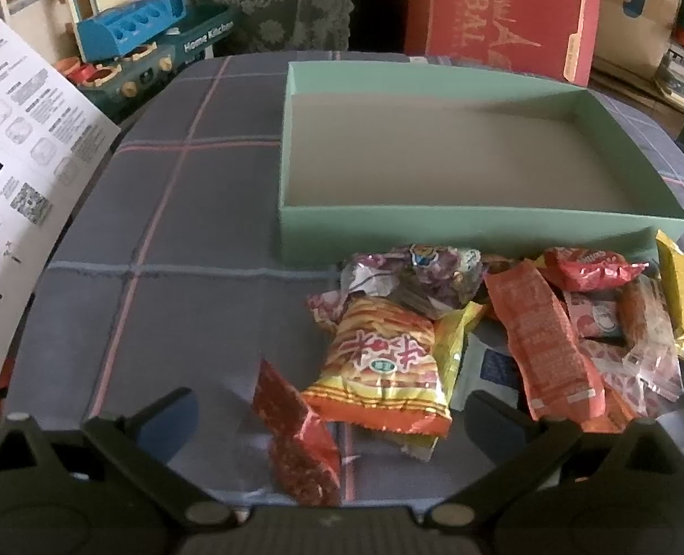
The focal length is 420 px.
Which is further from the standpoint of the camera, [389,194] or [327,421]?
[389,194]

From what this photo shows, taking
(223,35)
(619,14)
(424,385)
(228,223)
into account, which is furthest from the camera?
(223,35)

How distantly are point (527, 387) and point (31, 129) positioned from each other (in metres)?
0.61

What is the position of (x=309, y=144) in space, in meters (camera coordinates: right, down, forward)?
(-0.032, -0.134, 0.403)

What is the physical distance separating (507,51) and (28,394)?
79.7 cm

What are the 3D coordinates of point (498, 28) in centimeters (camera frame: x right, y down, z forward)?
(27.1, -42.9, 58.8)

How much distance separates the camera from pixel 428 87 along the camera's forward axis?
44.2 centimetres

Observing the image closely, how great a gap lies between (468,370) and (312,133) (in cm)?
28.5

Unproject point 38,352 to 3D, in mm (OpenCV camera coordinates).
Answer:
(-229, 56, 251)

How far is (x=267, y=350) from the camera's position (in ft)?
0.88

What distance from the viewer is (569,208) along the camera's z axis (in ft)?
1.21

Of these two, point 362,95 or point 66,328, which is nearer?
point 66,328

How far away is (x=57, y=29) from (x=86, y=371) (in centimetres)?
82.6

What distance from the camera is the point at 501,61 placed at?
2.032ft

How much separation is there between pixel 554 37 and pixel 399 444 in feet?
2.32

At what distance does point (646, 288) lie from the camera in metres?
0.27

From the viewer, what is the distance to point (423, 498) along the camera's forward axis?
21.4cm

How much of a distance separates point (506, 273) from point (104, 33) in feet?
2.60

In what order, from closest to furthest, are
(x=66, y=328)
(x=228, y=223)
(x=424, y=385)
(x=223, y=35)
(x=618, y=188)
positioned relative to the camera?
(x=424, y=385) < (x=66, y=328) < (x=228, y=223) < (x=618, y=188) < (x=223, y=35)

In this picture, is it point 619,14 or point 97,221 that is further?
point 619,14

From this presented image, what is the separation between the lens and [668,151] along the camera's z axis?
0.49 meters

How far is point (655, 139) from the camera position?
0.50 meters

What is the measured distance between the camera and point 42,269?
0.38 meters
